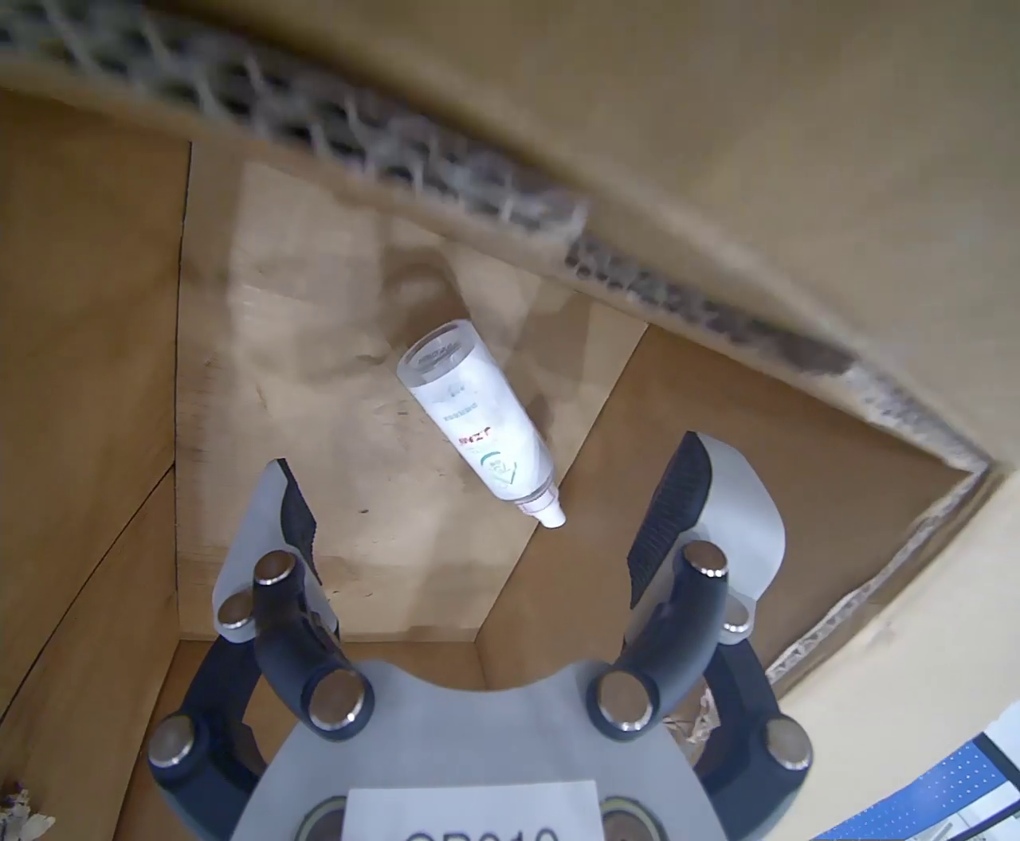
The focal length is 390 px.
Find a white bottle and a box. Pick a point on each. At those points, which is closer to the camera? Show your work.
White bottle: at (478, 413), depth ≈ 17.4 cm
Box: at (96, 359), depth ≈ 11.1 cm
Comparison: 11.1 < 17.4
Answer: box
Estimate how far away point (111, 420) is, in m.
0.128
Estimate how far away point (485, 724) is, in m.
0.057
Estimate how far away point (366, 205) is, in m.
0.158
